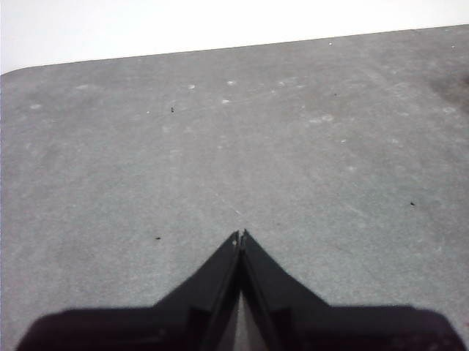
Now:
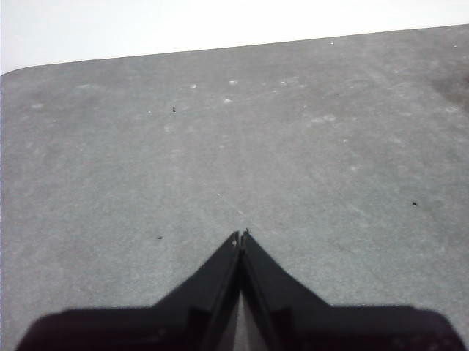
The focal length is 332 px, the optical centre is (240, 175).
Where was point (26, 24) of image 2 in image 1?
[24, 25]
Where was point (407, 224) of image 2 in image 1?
[405, 224]
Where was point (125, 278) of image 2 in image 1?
[123, 279]
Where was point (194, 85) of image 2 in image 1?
[193, 86]
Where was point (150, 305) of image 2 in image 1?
[148, 305]
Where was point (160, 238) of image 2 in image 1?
[159, 238]
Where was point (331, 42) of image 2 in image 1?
[329, 43]
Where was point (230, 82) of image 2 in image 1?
[228, 82]
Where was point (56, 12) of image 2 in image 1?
[55, 13]
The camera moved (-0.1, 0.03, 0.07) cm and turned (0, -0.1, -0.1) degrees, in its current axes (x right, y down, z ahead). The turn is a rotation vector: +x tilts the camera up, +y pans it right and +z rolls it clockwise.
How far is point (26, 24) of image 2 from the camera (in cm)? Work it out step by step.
Match in image 1: (24, 25)
Lens distortion: small
Without the rotation = (24, 25) rotated by (0, 0.1, 0.1) degrees = (25, 25)
Shift in x = 25 - 26 = -1 px, too small to triangulate
Depth ≈ 60.3 cm
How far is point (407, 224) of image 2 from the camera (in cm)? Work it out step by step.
Match in image 1: (405, 224)
Lens distortion: small
Without the rotation = (405, 224) rotated by (0, 0.1, 0.1) degrees = (406, 224)
Shift in x = 406 - 407 = -1 px, too small to triangulate
Depth ≈ 26.7 cm
